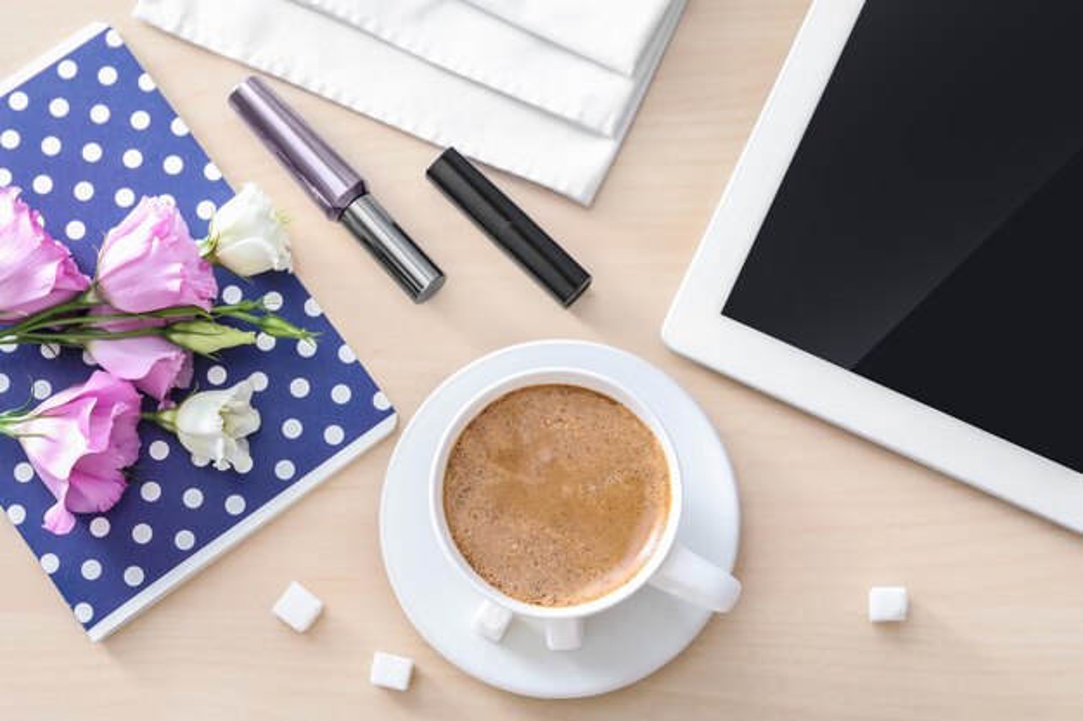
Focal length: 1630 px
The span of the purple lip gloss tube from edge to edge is 0.8 in.
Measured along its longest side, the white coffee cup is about 4.9 in.
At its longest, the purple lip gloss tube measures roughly 4.7 in.
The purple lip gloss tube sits 26.7 in from the camera.
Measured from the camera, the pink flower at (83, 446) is 24.8 in away.
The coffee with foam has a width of 3.4 in.
